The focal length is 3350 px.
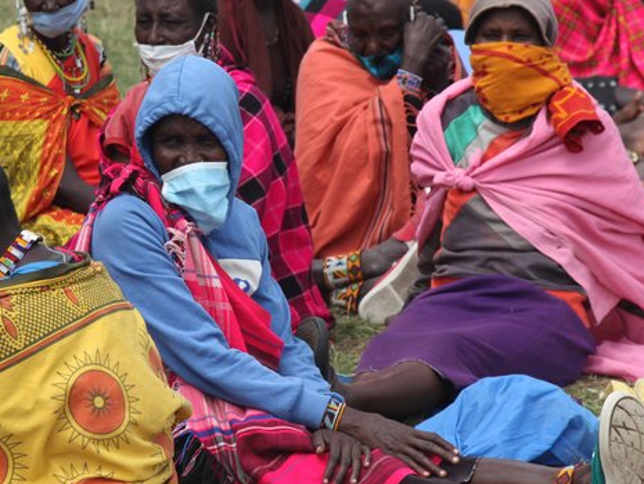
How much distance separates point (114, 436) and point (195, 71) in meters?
1.43

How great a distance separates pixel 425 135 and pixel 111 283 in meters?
3.55

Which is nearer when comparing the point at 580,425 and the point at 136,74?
the point at 580,425

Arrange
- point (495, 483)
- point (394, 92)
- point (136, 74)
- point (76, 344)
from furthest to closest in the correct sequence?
point (136, 74) > point (394, 92) > point (495, 483) > point (76, 344)

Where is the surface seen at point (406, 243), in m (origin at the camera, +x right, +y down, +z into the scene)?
(0.29, 0.00, 11.33)

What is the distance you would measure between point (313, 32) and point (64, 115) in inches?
109

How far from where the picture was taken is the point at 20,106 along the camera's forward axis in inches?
425

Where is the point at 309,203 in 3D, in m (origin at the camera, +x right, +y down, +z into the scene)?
(-0.04, -0.14, 11.77)

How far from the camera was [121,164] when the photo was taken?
8513mm

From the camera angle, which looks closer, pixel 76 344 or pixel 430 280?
pixel 76 344

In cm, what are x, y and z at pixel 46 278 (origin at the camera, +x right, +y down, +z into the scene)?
(-54, 7, 651)

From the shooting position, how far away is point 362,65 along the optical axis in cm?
1169

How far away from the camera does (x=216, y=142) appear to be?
783 cm

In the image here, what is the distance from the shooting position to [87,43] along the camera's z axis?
444 inches

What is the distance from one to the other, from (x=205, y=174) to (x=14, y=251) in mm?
1135

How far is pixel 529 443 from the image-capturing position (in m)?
8.13

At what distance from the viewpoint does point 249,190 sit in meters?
9.71

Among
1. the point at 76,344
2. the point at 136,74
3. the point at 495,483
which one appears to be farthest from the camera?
the point at 136,74

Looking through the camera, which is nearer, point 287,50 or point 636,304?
point 636,304

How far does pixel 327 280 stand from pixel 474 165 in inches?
53.4

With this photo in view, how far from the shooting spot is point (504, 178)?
388 inches

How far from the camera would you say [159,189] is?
25.7ft

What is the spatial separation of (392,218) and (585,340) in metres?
2.03
